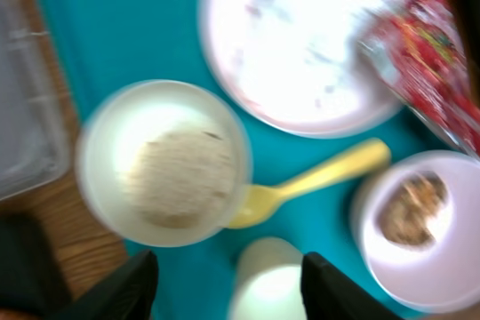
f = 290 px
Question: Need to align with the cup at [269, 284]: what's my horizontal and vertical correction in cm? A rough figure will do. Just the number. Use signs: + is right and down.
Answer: [3, 8]

